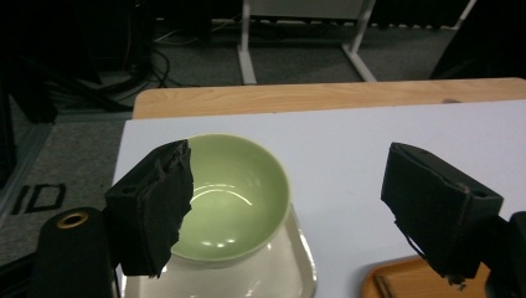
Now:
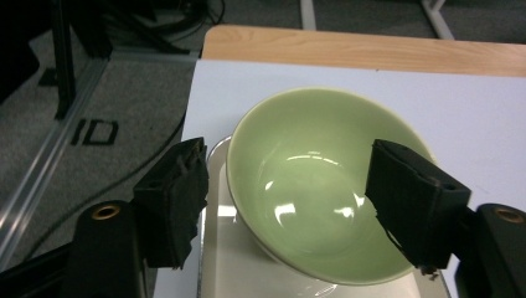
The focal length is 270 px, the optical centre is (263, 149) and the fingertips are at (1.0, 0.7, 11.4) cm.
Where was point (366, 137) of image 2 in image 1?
[252, 166]
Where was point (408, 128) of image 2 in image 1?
[274, 158]
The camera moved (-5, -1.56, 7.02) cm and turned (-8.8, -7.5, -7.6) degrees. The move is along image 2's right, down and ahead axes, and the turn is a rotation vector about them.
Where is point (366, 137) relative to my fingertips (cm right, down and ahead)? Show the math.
Match in image 1: (252, 166)
Lens distortion: small
With the camera's turn undone = (252, 166) rotated by (8.8, 7.5, 7.6) degrees = (288, 125)
Shift in x = 288 − 366 = -78 px
Pixels from centre = 288 − 263 = 25 px
Depth = (focal length × move right − pixels from centre × move ahead) / shift = (270 × (-5) − 25 × 7.02) / (-78) = (-1350 − 175.5) / (-78) = -1525.5 / (-78) = 19.6 cm
Right of the camera = (x − centre x) × depth / focal length = (366 − 263) × 19.6 / 270 = 7.5 cm
Down from the camera = (y − centre y) × depth / focal length = (137 − 149) × 19.6 / 270 = -0.9 cm
From the fingertips = (right, down, depth) − fingertips = (7.5, -0.9, 19.6) − (1.0, 0.7, 11.4) = (6.5, -1.6, 8.2) cm
Would the fingertips close on that exact spot? no
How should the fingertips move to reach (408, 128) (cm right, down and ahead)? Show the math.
Match in image 1: (274, 158)
Lens distortion: small
With the camera's turn undone = (274, 158) rotated by (8.8, 7.5, 7.6) degrees = (311, 120)
Shift in x = 311 − 408 = -97 px
Pixels from centre = 311 − 263 = 48 px
Depth = (focal length × move right − pixels from centre × move ahead) / shift = (270 × (-5) − 48 × 7.02) / (-97) = (-1350 − 336.96) / (-97) = -1686.96 / (-97) = 17.4 cm
Right of the camera = (x − centre x) × depth / focal length = (408 − 263) × 17.4 / 270 = 9.3 cm
Down from the camera = (y − centre y) × depth / focal length = (128 − 149) × 17.4 / 270 = -1.4 cm
From the fingertips = (right, down, depth) − fingertips = (9.3, -1.4, 17.4) − (1.0, 0.7, 11.4) = (8.3, -2.1, 6.0) cm
Would the fingertips close on that exact spot? no
